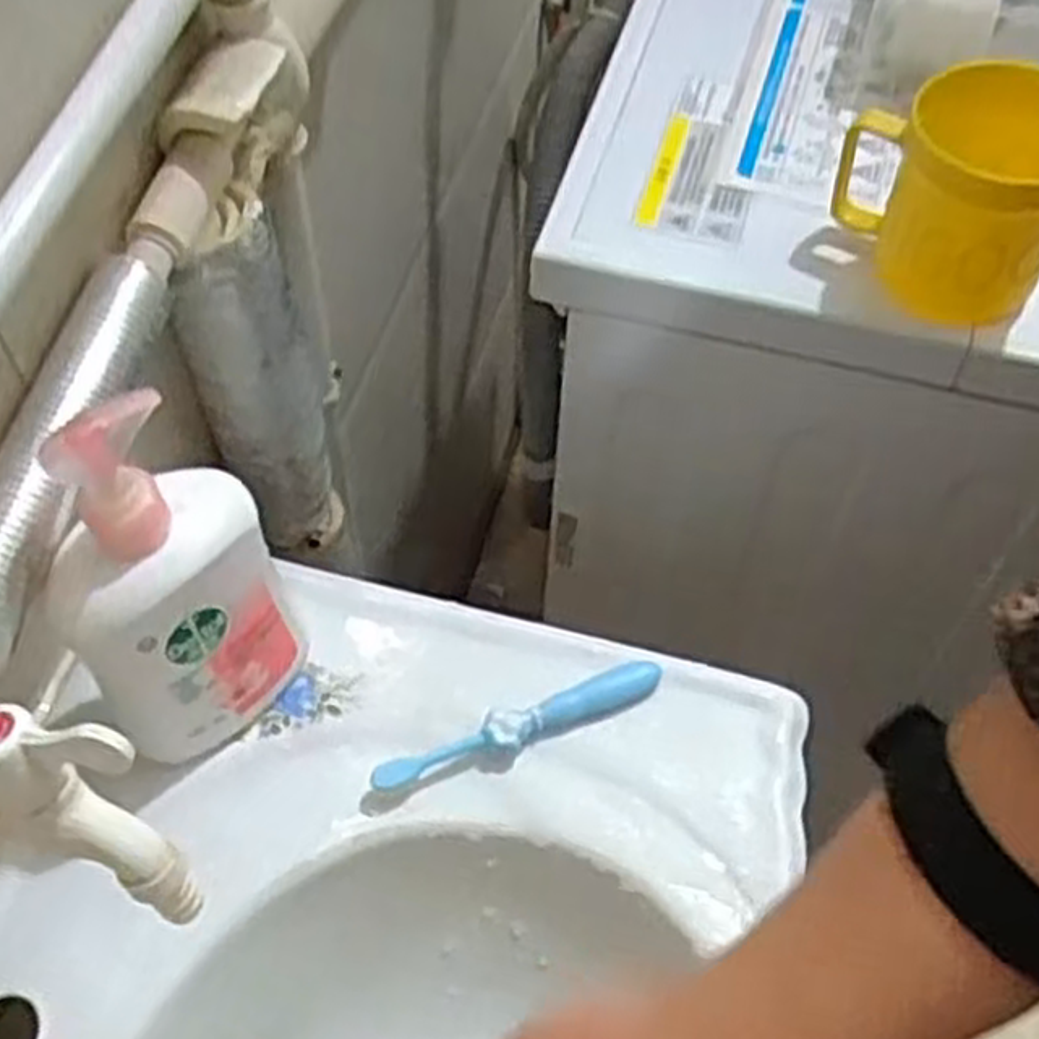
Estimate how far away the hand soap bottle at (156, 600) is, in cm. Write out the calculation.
Opposite edges: (60, 427), (255, 721)
Real span parallel to the image plane ≈ 14.6 cm
Apparent span = √((255 - 60)² + (721 - 427)²) = 353 px
Focal length ≈ 1220 px
Distance from the camera = focal length · real span / apparent span = 1220 · 14.6 / 353 = 50.5 cm
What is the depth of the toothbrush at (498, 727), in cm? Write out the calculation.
Opposite edges: (369, 784), (662, 675)
Real span parallel to the image plane ≈ 14.3 cm
Apparent span = √((662 - 369)² + (784 - 675)²) = 313 px
Distance from the camera = focal length · real span / apparent span = 1220 · 14.3 / 313 = 55.7 cm
